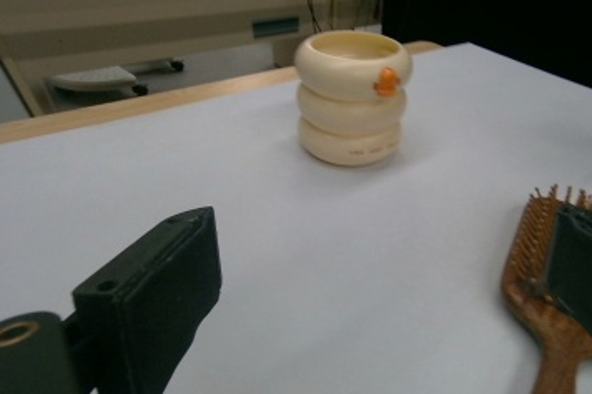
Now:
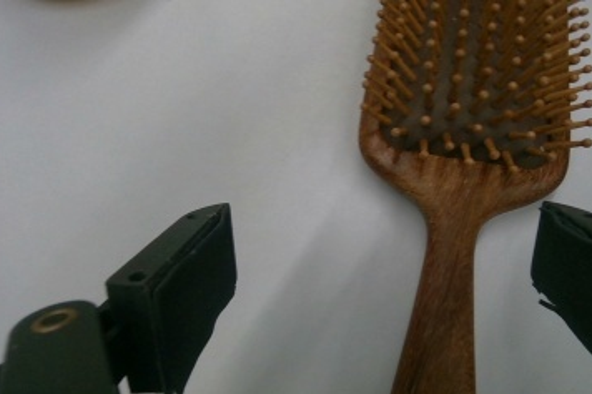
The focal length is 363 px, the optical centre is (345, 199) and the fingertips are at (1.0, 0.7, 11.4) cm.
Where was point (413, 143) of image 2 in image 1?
[537, 294]
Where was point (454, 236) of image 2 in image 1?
[563, 356]
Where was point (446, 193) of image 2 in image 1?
[558, 330]
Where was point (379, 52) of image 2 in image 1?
[522, 240]
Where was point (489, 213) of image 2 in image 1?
[588, 353]
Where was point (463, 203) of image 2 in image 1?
[569, 339]
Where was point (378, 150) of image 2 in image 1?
[514, 292]
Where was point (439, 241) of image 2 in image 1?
[552, 356]
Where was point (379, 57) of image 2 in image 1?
[522, 241]
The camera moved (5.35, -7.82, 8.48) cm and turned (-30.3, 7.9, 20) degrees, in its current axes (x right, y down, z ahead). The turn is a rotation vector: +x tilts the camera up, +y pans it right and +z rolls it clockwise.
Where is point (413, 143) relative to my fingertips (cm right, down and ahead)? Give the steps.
Match in image 1: (537, 294)
Lens distortion: small
With the camera's turn undone = (537, 294) rotated by (30.3, -7.9, -20) degrees = (471, 38)
Disparity in y = 38 − 143 = -105 px
Pixels from centre = 38 − 199 = -161 px
Depth = (focal length × move down − pixels from centre × move ahead) ÷ disparity = (363 × (-7.82) − (-161) × 8.48) ÷ (-105) = (-2838.66 − (-1365.28)) ÷ (-105) = -1473.38 ÷ (-105) = 14.0 cm
Right of the camera = (x − centre x) × depth ÷ focal length = (413 − 345) × 14.0 ÷ 363 = 2.6 cm
Down from the camera = (y − centre y) × depth ÷ focal length = (143 − 199) × 14.0 ÷ 363 = -2.2 cm
Offset = (right, down, depth) − fingertips = (2.6, -2.2, 14.0) − (1.0, 0.7, 11.4) = (1.6, -2.9, 2.6) cm
Is that point where the fingertips would close? no
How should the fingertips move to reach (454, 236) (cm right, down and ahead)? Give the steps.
Match in image 1: (563, 356)
Lens distortion: small
With the camera's turn undone = (563, 356) rotated by (30.3, -7.9, -20) degrees = (499, 88)
Disparity in y = 88 − 236 = -148 px
Pixels from centre = 88 − 199 = -111 px
Depth = (focal length × move down − pixels from centre × move ahead) ÷ disparity = (363 × (-7.82) − (-111) × 8.48) ÷ (-148) = (-2838.66 − (-941.28)) ÷ (-148) = -1897.38 ÷ (-148) = 12.8 cm
Right of the camera = (x − centre x) × depth ÷ focal length = (454 − 345) × 12.8 ÷ 363 = 3.8 cm
Down from the camera = (y − centre y) × depth ÷ focal length = (236 − 199) × 12.8 ÷ 363 = 1.3 cm
Offset = (right, down, depth) − fingertips = (3.8, 1.3, 12.8) − (1.0, 0.7, 11.4) = (2.8, 0.6, 1.4) cm
Is that point where the fingertips would close? maybe
